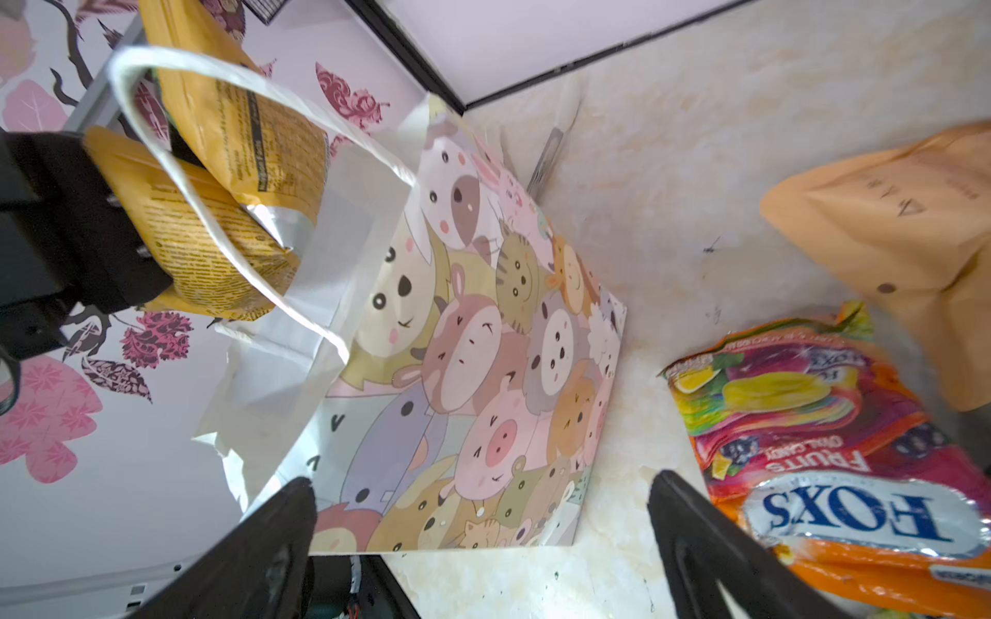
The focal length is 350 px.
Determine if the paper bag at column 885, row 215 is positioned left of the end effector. No
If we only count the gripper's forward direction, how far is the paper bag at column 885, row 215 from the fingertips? Looks like 0.130 meters.
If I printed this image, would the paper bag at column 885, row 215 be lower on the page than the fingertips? No.
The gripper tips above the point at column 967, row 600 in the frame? Yes.
